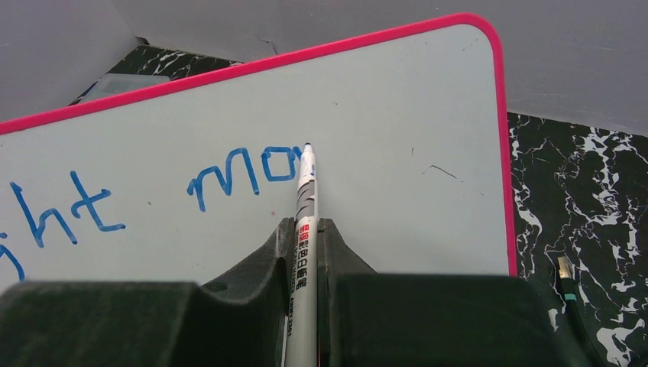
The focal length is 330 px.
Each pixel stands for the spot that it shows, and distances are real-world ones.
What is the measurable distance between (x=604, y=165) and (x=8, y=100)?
92.1 cm

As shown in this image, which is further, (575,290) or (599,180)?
(599,180)

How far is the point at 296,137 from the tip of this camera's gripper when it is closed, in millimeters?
53

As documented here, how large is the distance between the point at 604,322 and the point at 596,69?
29.8cm

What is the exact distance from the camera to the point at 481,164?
0.19 meters

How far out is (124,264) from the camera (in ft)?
0.62

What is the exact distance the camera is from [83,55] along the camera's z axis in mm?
660

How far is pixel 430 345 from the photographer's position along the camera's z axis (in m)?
0.03

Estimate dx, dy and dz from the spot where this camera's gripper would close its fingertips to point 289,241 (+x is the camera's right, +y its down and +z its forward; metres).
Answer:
(-0.005, 0.002, -0.031)

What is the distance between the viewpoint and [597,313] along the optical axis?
1.043ft

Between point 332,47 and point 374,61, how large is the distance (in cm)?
2.3

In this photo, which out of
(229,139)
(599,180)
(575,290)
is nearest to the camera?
(229,139)

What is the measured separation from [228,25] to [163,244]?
0.55m

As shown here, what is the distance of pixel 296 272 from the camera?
0.12 m

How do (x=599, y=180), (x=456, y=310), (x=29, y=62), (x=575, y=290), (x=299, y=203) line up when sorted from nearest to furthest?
1. (x=456, y=310)
2. (x=299, y=203)
3. (x=575, y=290)
4. (x=599, y=180)
5. (x=29, y=62)

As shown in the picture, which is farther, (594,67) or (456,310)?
(594,67)

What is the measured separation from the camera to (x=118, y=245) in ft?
0.60

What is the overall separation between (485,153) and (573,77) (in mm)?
352

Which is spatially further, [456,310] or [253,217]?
[253,217]

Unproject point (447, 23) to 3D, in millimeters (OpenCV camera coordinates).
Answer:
(63, -85, 170)

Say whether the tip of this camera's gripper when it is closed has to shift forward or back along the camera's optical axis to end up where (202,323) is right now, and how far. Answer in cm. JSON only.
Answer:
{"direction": "back", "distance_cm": 10.7}

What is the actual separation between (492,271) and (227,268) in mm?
163

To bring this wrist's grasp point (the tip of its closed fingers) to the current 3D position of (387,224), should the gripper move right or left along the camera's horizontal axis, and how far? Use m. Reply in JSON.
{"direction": "right", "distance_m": 0.044}

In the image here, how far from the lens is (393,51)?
17.1cm

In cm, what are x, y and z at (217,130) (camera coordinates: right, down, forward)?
(-5.6, -3.0, 17.3)

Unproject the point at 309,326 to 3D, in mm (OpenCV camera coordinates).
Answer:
(-5, 43, 102)

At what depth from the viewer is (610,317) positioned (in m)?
0.32
